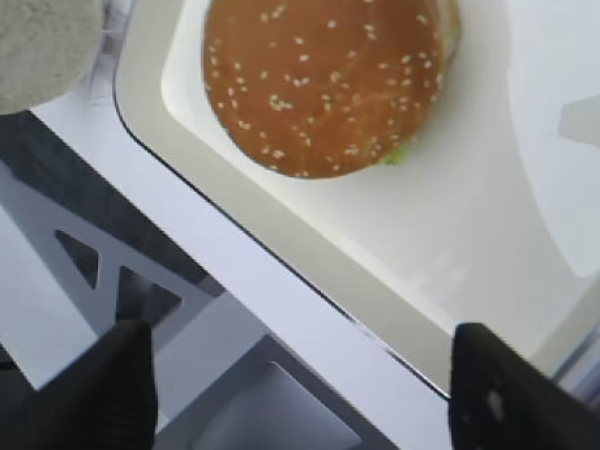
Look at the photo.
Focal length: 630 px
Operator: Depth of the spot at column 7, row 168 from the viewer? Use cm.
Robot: approximately 45.0 cm
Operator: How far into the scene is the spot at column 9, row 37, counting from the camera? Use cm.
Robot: approximately 31.6 cm
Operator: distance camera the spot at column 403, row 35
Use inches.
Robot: approximately 7.9 in
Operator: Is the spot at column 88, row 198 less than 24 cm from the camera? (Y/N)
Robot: N
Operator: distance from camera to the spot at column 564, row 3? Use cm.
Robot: approximately 21.9 cm
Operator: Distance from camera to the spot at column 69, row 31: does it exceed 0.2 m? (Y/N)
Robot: Y
